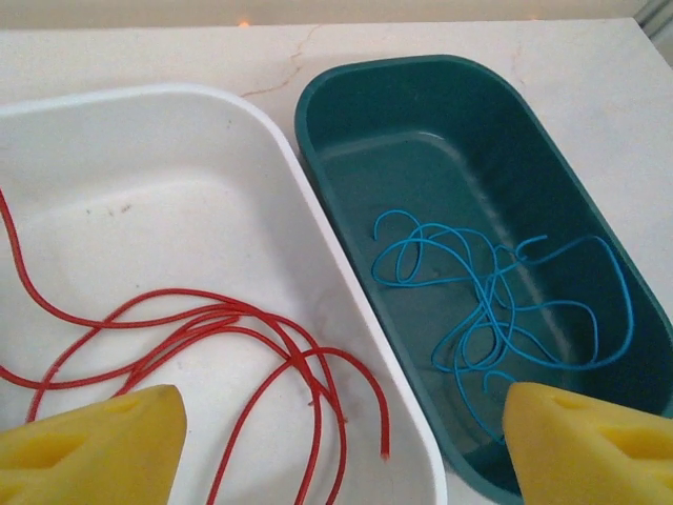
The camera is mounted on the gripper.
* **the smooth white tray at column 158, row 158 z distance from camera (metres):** 0.23
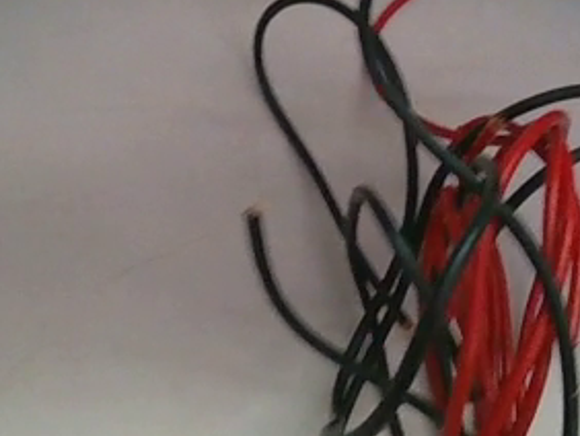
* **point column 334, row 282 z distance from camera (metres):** 0.23
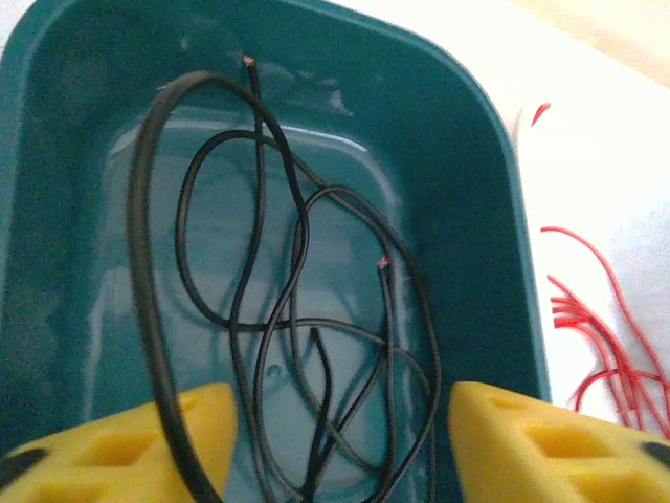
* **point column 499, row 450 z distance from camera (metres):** 0.07
